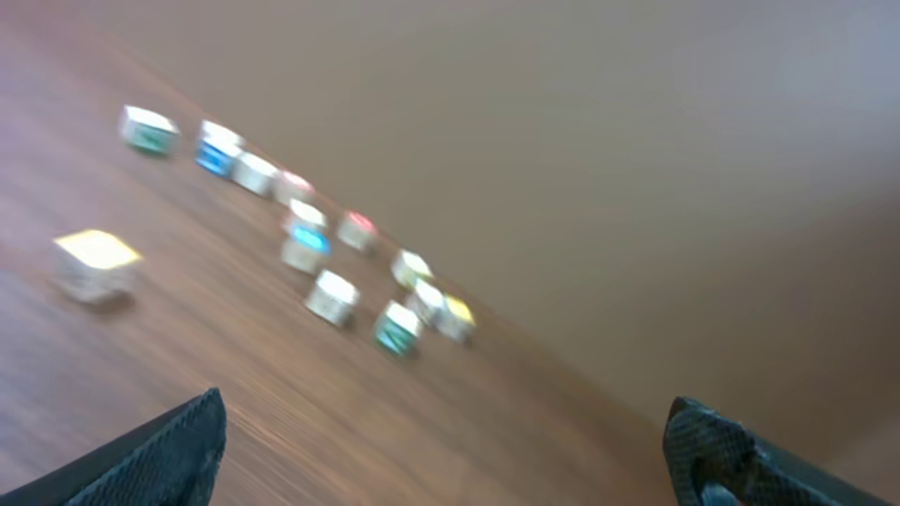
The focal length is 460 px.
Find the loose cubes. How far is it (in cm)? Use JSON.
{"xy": [333, 294], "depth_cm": 41.3}
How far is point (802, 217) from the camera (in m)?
0.546
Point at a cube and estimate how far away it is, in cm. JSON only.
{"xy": [96, 263], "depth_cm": 28.6}
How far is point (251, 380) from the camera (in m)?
0.321
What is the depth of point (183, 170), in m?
0.485
